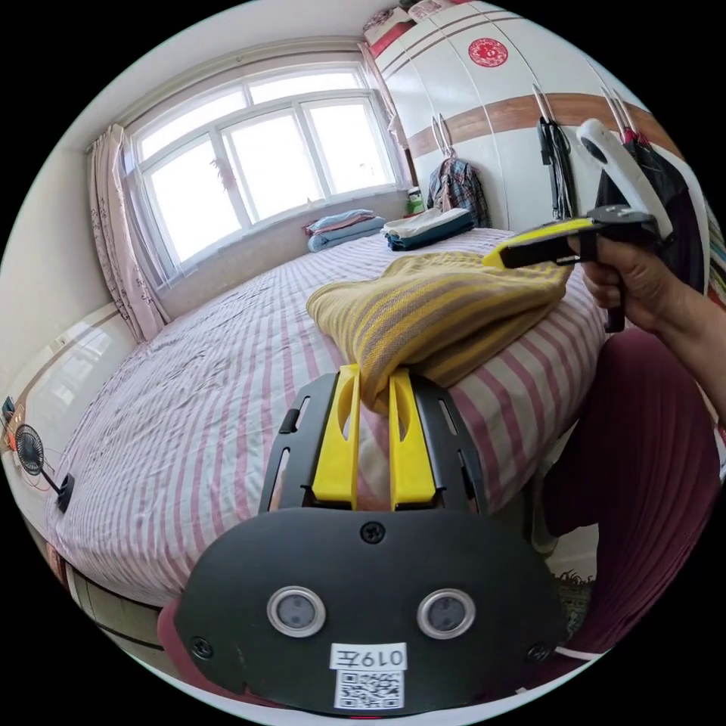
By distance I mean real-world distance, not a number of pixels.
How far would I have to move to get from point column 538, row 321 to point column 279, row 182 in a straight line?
roughly 278 centimeters
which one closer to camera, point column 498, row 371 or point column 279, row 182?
point column 498, row 371
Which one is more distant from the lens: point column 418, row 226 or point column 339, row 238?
point column 339, row 238
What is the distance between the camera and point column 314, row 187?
roughly 189 centimeters
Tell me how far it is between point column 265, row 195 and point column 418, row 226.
roughly 210 centimeters
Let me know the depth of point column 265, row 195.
roughly 176 centimeters
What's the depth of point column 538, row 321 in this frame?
roughly 23 centimeters
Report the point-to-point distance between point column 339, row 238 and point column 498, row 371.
roughly 178 centimeters
